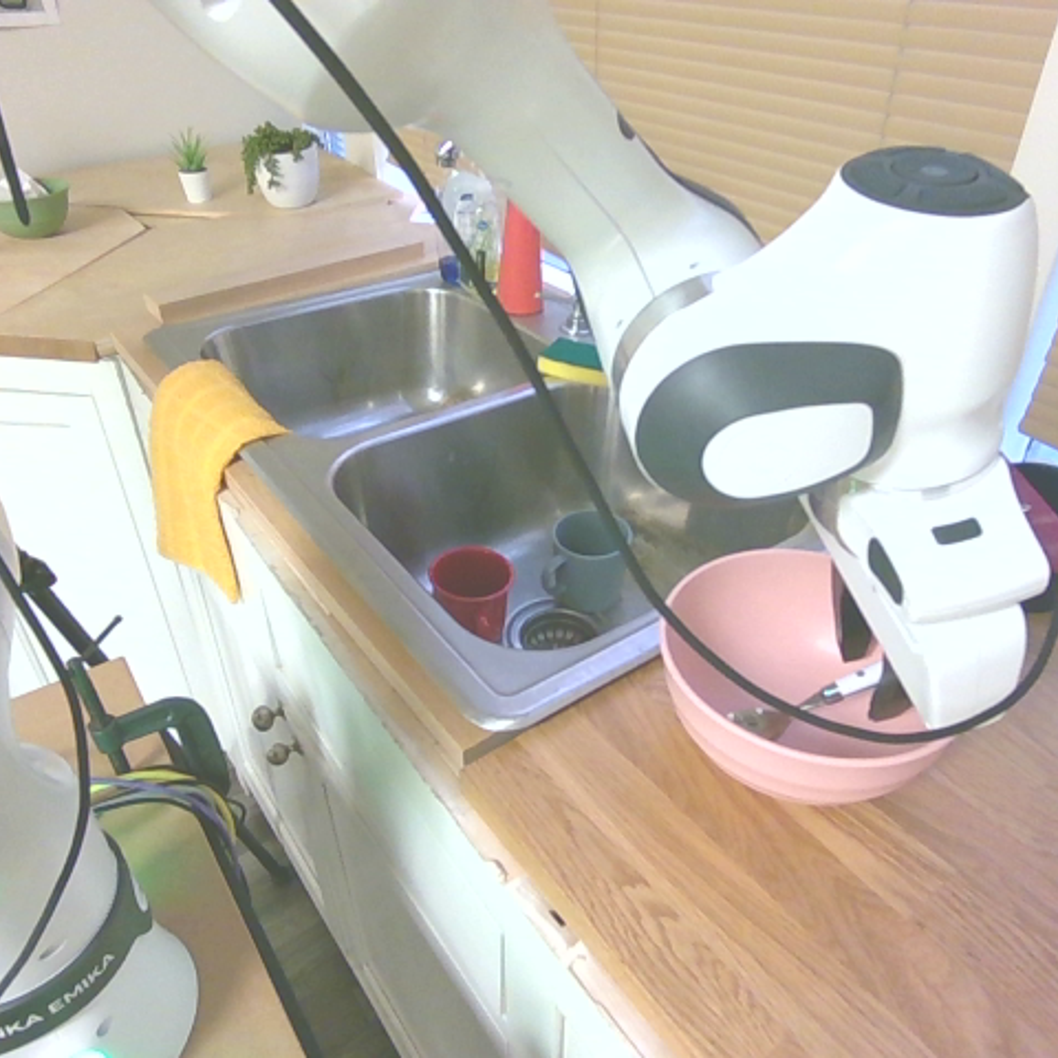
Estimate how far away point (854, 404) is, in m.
0.343
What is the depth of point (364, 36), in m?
0.241
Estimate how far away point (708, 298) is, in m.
0.358
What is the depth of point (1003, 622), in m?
0.396
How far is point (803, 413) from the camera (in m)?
0.342
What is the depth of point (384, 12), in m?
0.237
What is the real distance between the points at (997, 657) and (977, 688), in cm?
1.9
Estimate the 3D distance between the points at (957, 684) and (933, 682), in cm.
1.2
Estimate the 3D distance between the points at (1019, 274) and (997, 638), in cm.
16.2
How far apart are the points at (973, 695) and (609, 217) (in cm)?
28.5
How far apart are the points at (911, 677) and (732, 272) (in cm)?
22.9
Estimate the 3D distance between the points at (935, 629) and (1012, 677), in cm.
4.8
